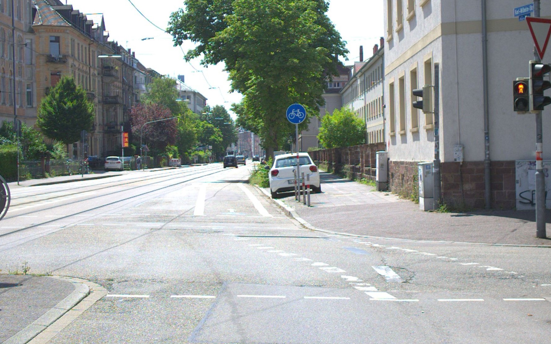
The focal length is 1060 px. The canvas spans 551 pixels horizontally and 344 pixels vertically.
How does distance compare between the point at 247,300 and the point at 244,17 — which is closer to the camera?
the point at 247,300

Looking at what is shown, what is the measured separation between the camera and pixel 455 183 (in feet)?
76.2

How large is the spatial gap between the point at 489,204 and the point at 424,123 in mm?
5924

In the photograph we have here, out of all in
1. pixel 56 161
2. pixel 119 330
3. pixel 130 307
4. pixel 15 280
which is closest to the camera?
pixel 119 330

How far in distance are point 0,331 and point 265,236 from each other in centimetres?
1106

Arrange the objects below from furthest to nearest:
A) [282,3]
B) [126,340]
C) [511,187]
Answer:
[282,3]
[511,187]
[126,340]

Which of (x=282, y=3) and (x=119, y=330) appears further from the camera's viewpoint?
(x=282, y=3)

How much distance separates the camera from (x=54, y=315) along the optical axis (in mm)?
9771

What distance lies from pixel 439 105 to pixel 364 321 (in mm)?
16725

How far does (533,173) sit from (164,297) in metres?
13.0

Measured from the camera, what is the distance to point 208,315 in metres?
10.0

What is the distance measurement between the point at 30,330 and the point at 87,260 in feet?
19.1

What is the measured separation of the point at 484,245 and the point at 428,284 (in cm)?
591

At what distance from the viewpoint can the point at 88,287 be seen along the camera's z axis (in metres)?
11.6

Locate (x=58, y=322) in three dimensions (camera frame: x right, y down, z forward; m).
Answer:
(-1.95, 1.34, 9.49)

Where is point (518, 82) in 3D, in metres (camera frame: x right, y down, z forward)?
(5.22, -1.91, 22.75)

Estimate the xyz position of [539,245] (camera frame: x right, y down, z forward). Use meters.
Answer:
(4.42, 1.22, 17.71)

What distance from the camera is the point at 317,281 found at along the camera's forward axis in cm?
1250

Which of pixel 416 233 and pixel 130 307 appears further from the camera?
pixel 416 233

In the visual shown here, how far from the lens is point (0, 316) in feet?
31.7

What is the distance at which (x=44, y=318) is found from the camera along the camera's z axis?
9.63m

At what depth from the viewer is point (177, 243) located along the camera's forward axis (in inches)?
700

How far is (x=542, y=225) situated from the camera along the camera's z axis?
20316 mm
